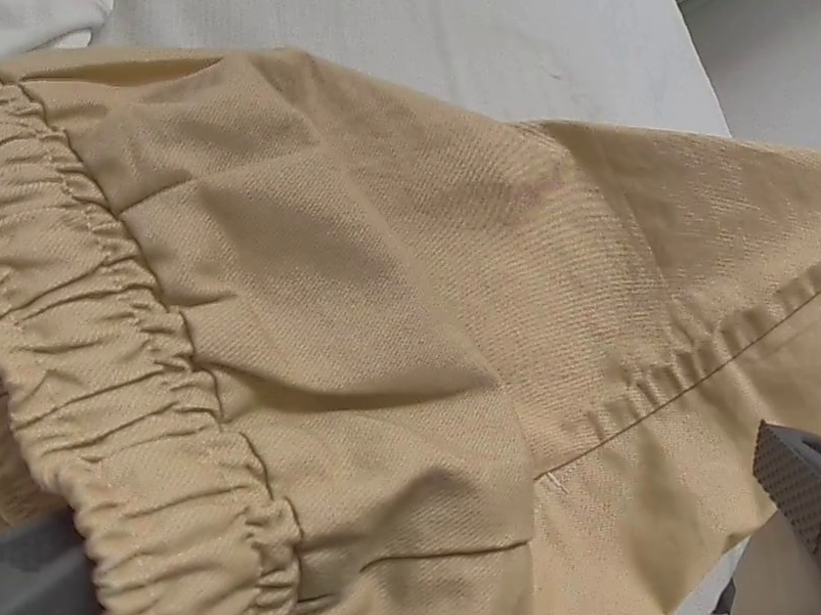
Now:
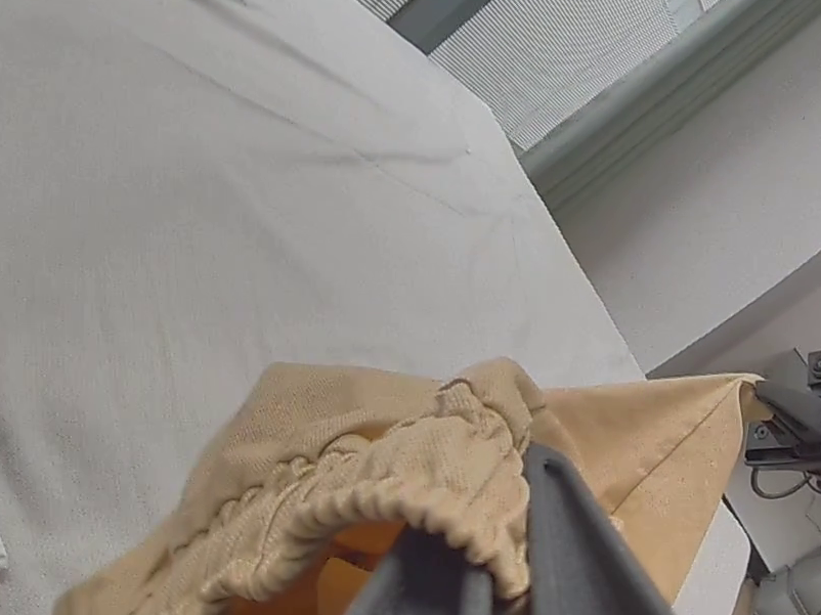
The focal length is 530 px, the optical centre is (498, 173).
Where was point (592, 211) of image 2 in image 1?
[707, 17]
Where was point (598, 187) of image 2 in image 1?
out of view
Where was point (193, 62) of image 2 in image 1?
out of view
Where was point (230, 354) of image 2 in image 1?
out of view
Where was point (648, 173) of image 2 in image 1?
out of view
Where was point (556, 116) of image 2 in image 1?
out of view
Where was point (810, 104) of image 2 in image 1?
out of view
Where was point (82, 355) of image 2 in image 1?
out of view
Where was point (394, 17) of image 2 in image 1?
out of view
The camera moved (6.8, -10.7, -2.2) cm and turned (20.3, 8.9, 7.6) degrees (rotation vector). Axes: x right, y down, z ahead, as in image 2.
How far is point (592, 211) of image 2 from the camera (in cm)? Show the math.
In image 1: (707, 17)
Lens distortion: too large to triangulate
Depth ≈ 222.6 cm
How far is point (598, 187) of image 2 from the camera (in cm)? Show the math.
In image 1: out of view, so can't triangulate
Depth ≈ 222.6 cm
